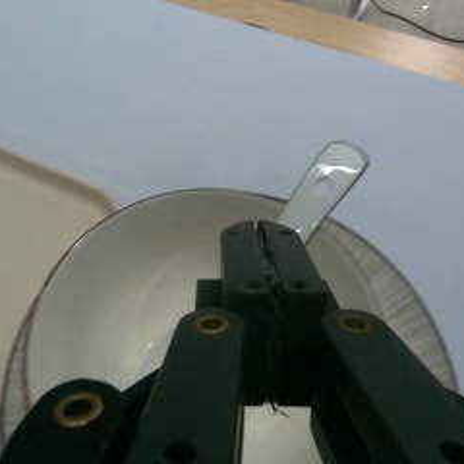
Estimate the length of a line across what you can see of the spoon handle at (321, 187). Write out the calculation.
True span ≈ 1.5 cm
Endpoints: (306, 176), (338, 200)
Span in the image = √((338 - 306)² + (200 - 176)²) = 40 px
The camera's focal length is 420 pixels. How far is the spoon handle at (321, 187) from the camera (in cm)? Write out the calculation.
Distance = focal length × true span / span in the image = 420 × 1.5 / 40 = 15.8 cm
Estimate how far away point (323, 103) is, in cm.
31.7
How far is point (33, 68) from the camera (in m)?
0.330
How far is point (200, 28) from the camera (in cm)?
37.1
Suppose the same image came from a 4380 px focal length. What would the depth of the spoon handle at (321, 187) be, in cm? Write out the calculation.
Distance = focal length × true span / span in the image = 4380 × 1.5 / 40 = 164.2 cm
